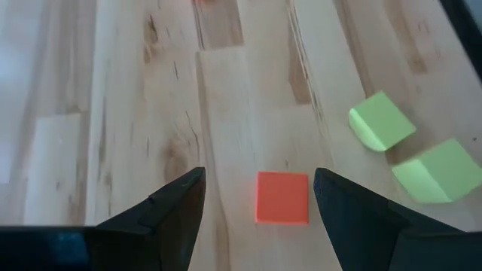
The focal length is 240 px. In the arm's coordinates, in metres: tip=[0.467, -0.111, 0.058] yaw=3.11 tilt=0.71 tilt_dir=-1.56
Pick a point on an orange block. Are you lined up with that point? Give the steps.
Orange block: pixel (282, 196)
Where the gripper would land if it went straight down: (263, 191)
Error right in the image ≈ 0.010 m
Error up in the image ≈ -0.003 m
Image right, in the arm's axes = (cos(yaw), sin(yaw)) = (cos(3.11), sin(3.11)) = (-1.000, 0.032)
Image up, in the arm's axes = (-sin(yaw), cos(yaw)) = (-0.032, -1.000)
Move = error right × image right + error up × image up = 0.010 × (-1.000, 0.032) + (-0.003) × (-0.032, -1.000) = (-0.010, 0.003) m
Target = tip + move = (0.467, -0.111) + (-0.010, 0.003) = (0.457, -0.108) m
Length of the move = √((-0.010)² + 0.003²) = 0.010 m
Lined up (within 0.02 m)? 0.010 < 0.02, so yes
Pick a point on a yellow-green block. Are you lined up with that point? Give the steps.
Yellow-green block: pixel (380, 124)
Where the gripper would land if it went straight down: (263, 191)
Error right in the image ≈ 0.082 m
Error up in the image ≈ 0.046 m
Image right, in the arm's axes = (cos(yaw), sin(yaw)) = (cos(3.11), sin(3.11)) = (-1.000, 0.032)
Image up, in the arm's axes = (-sin(yaw), cos(yaw)) = (-0.032, -1.000)
Move = error right × image right + error up × image up = 0.082 × (-1.000, 0.032) + 0.046 × (-0.032, -1.000) = (-0.083, -0.043) m
Target = tip + move = (0.467, -0.111) + (-0.083, -0.043) = (0.384, -0.154) m
Length of the move = √((-0.083)² + (-0.043)²) = 0.093 m
Lined up (within 0.02 m)? 0.093 ≥ 0.02, so no
